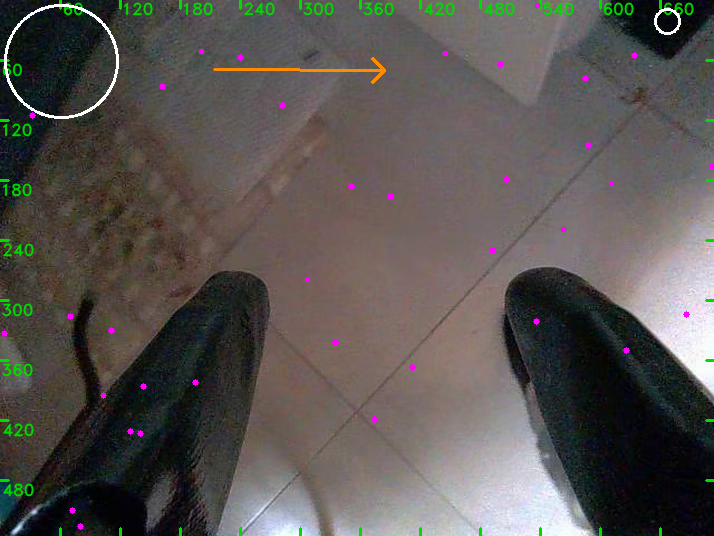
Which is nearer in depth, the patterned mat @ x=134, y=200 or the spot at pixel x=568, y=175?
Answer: the spot at pixel x=568, y=175
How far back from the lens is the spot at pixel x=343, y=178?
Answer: 25.9 inches
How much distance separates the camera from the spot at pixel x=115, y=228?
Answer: 30.9 inches
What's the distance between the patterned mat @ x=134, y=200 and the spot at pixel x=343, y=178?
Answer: 14.8 inches
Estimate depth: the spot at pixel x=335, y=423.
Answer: 26.7 inches
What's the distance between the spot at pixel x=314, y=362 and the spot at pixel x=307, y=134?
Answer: 13.4 inches
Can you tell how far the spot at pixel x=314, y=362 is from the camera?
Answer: 26.9 inches
